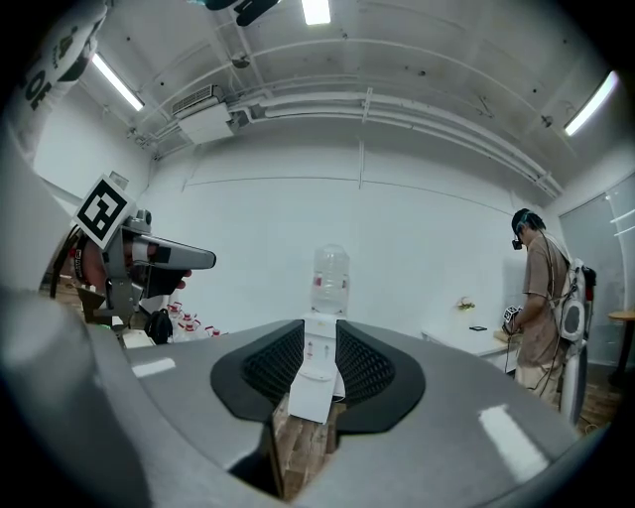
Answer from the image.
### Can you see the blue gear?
no

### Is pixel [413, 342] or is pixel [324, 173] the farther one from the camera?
pixel [324, 173]

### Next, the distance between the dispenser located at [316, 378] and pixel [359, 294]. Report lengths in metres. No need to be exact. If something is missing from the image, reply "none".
0.7

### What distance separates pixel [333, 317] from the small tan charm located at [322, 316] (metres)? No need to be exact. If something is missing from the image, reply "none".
none

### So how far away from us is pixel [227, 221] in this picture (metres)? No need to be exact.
1.5

